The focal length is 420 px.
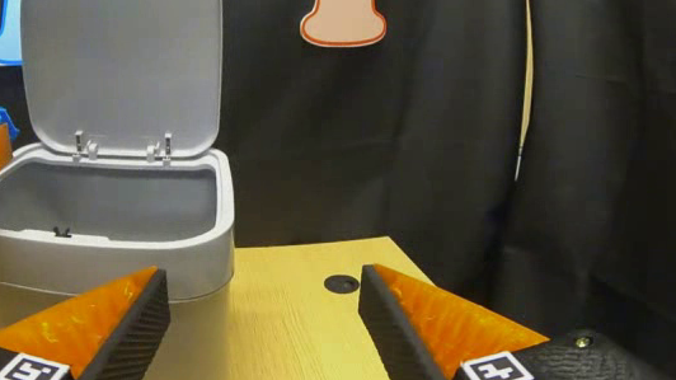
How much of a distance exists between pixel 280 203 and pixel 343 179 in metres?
0.120

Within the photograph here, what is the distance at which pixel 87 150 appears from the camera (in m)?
0.324

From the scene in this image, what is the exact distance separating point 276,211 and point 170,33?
1.447 ft

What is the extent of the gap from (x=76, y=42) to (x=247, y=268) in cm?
45.8

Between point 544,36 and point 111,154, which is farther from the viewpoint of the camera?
point 544,36

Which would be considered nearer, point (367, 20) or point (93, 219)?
point (93, 219)

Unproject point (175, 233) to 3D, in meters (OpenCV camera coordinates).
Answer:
(-0.157, 0.054, 0.380)

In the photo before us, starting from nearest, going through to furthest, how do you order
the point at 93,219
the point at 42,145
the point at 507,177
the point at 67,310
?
the point at 67,310 → the point at 42,145 → the point at 93,219 → the point at 507,177

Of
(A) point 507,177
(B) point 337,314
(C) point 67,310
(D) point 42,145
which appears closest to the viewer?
(C) point 67,310

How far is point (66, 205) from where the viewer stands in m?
0.334

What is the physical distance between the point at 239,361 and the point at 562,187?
562 mm

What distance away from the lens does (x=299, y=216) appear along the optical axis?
2.337ft

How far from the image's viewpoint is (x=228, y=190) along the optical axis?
0.273 meters

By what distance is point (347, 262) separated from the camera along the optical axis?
681 millimetres

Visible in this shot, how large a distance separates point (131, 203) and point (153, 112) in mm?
106

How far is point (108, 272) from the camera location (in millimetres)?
188

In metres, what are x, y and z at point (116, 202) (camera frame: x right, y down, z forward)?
(-0.210, 0.023, 0.350)

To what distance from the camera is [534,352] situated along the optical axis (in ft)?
0.290

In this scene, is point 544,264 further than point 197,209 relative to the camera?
Yes

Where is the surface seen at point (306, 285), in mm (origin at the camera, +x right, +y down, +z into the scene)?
(-42, 166, 601)

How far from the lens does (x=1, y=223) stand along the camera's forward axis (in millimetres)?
238

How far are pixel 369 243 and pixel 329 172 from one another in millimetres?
178

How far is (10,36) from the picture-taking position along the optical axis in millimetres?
391
